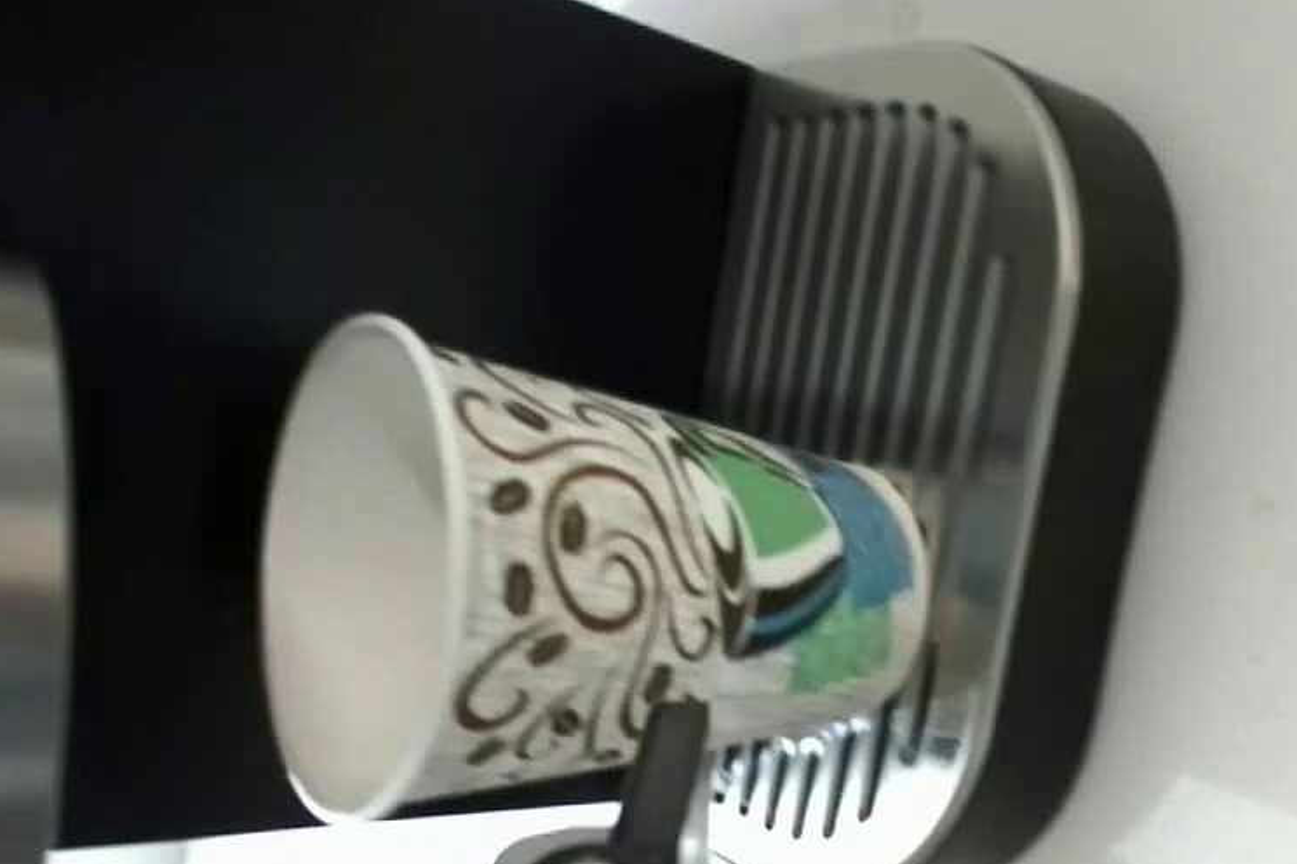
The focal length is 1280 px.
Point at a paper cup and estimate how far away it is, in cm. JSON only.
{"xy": [627, 568], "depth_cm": 21.2}
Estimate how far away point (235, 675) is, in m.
0.279
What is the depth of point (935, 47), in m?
0.273
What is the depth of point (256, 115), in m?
0.254
